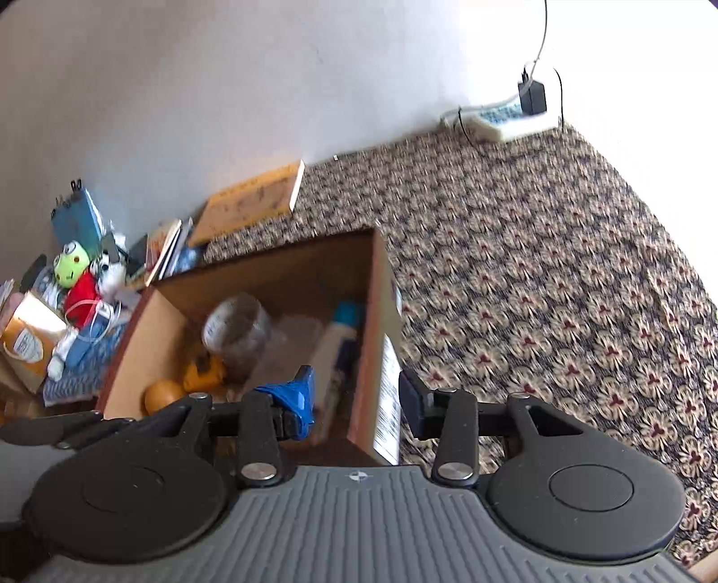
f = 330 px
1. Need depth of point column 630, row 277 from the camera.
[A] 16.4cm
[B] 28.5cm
B
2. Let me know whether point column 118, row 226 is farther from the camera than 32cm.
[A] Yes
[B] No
A
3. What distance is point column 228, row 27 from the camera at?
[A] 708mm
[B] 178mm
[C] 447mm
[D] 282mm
C
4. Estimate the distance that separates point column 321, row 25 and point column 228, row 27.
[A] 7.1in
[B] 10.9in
A
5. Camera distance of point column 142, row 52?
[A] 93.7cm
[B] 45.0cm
B
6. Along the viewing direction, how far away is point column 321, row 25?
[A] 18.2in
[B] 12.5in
A
